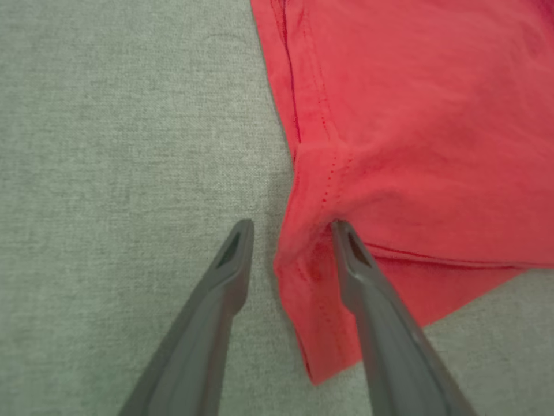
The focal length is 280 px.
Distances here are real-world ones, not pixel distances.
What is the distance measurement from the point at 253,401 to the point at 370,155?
106mm

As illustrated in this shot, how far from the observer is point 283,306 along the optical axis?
0.338 feet

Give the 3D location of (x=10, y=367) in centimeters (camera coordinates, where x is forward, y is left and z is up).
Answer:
(8.4, 8.5, -5.1)

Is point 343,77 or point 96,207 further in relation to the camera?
point 343,77

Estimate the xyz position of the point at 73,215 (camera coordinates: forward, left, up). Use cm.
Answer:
(10.1, 7.4, -0.3)

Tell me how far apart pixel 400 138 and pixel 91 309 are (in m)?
0.142

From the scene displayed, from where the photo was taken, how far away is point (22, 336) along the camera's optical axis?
3.41 inches

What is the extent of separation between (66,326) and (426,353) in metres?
0.108

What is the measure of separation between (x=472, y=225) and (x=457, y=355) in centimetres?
5.8

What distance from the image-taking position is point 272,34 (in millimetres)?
150

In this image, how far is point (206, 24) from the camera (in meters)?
0.150

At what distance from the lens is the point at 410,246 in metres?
0.118

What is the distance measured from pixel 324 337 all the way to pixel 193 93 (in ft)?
0.388

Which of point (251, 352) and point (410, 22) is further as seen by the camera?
point (410, 22)

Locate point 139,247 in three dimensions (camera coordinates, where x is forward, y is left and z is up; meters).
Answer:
(0.101, 0.050, -0.014)

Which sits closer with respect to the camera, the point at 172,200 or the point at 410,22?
the point at 172,200

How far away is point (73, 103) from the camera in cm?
11.8

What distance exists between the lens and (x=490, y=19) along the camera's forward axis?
0.186 meters

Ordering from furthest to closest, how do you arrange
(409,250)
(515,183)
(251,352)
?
(515,183) → (409,250) → (251,352)

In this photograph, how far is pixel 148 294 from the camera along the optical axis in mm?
97

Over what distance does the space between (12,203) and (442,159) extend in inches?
7.21

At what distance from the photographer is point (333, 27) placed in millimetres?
158

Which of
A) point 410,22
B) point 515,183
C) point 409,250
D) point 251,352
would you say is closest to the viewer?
point 251,352
